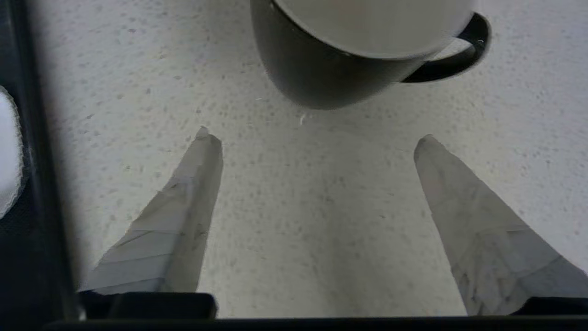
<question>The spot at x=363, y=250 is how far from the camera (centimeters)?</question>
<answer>18.0</answer>
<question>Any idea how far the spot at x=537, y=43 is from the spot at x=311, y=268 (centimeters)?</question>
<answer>23.9</answer>
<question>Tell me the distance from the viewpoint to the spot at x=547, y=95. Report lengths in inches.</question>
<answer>8.7</answer>
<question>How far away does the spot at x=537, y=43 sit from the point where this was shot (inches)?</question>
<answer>8.9</answer>
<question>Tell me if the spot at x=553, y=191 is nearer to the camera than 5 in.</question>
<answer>No.</answer>
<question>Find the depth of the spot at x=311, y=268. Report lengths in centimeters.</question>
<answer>17.5</answer>
